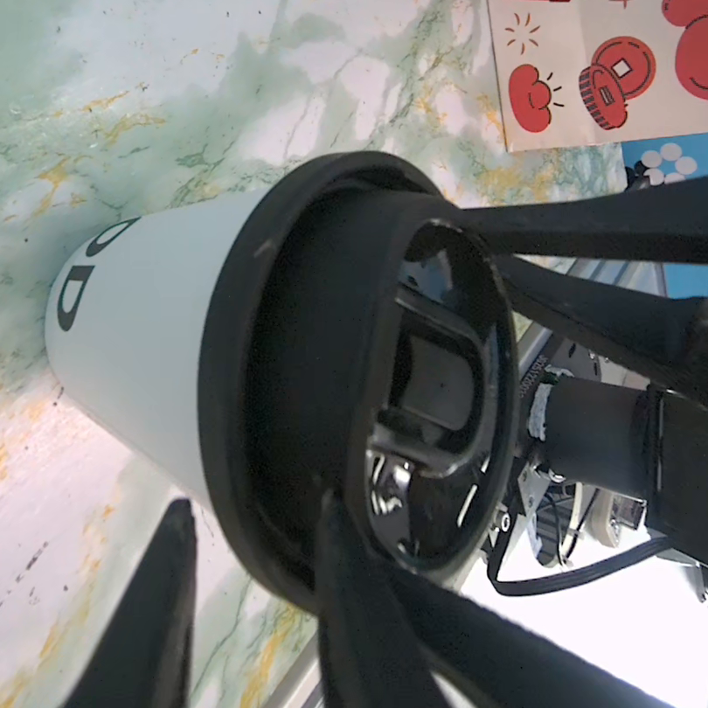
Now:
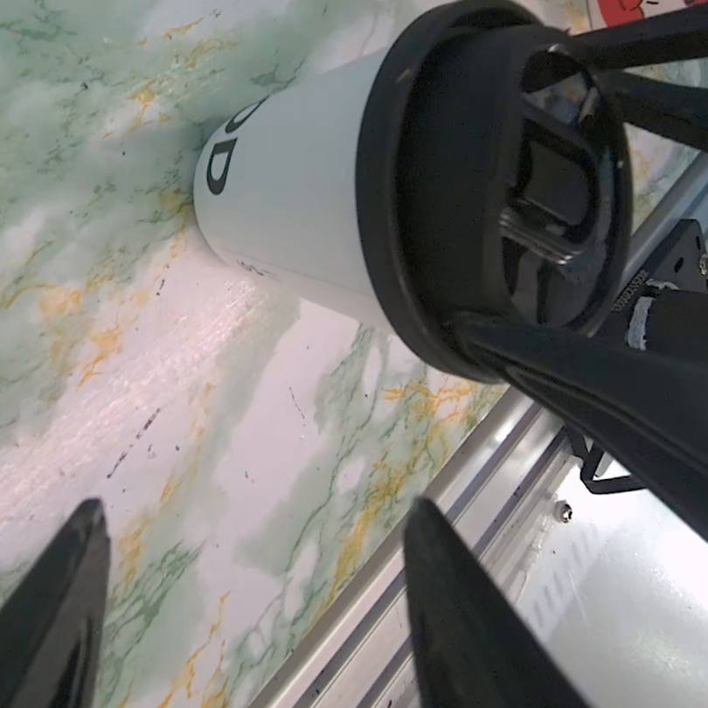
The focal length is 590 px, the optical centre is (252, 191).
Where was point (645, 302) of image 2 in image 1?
[544, 390]
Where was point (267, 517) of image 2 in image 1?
hidden
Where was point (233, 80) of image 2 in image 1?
[158, 160]
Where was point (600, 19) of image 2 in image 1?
[511, 116]
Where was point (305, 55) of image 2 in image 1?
[235, 137]
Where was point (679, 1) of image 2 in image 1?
[582, 106]
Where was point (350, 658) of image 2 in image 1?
out of view
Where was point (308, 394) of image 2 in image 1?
hidden
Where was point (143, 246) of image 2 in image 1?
[43, 348]
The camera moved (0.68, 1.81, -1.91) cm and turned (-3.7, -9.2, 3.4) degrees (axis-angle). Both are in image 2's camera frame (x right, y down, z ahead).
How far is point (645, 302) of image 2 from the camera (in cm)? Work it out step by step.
Same point in image 1: (544, 390)
Lens distortion: small, but non-square pixels can throw off triangulation
Depth by eye ≈ 38.4 cm
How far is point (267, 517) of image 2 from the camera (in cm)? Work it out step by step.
Same point in image 1: hidden, so can't triangulate
Depth by eye ≈ 24.3 cm
